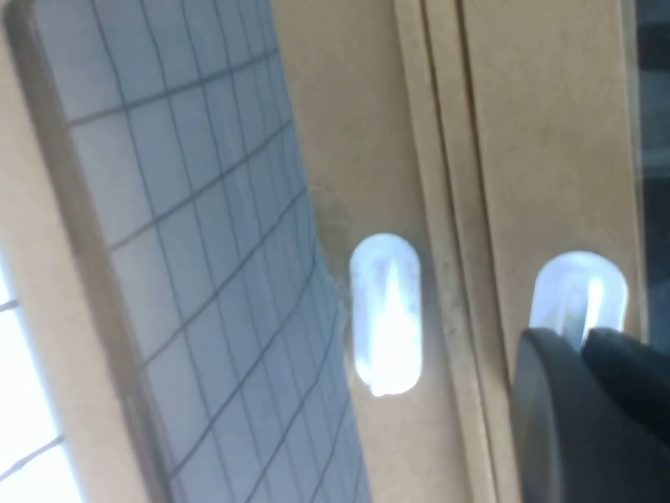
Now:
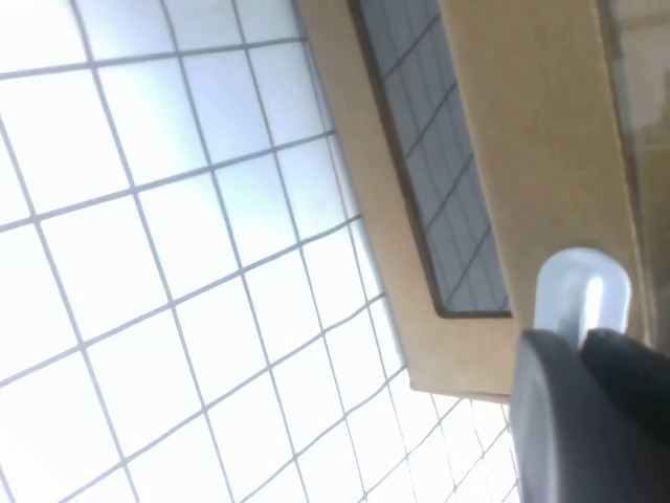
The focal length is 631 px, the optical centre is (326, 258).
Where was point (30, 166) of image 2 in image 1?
out of view
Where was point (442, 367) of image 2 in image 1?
out of view
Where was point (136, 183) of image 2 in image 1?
out of view
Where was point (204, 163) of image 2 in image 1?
out of view
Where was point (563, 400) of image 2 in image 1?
on the gripper
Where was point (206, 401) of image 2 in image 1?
out of view
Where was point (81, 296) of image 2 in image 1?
out of view
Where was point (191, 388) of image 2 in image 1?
out of view
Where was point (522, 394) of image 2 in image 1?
on the gripper
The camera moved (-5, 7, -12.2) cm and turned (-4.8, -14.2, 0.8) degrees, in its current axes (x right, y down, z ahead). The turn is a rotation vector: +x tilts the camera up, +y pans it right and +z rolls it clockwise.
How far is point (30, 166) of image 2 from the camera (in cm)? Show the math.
Same point in image 1: out of view, so can't triangulate
Estimated depth: about 22.7 cm
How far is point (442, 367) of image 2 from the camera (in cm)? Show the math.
Same point in image 1: out of view, so can't triangulate
Estimated depth: about 36.1 cm
